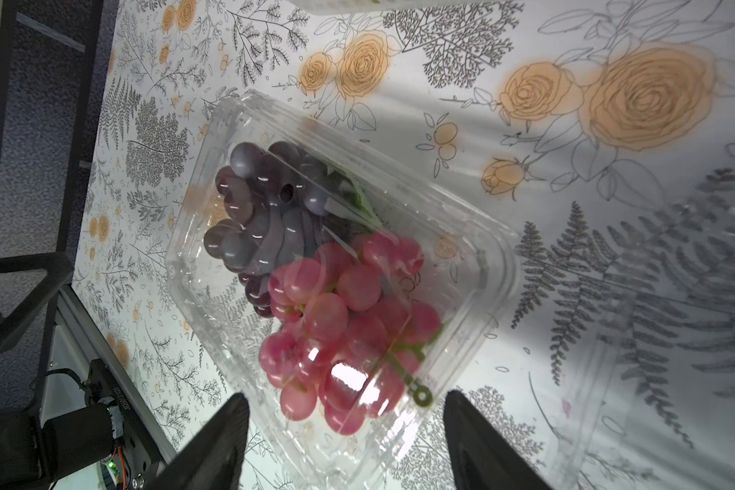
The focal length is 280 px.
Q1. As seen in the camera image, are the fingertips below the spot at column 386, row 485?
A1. no

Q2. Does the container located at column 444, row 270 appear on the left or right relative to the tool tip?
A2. right

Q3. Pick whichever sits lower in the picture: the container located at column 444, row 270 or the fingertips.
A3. the fingertips

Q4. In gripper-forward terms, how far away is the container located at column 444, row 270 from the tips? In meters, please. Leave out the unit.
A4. 0.071

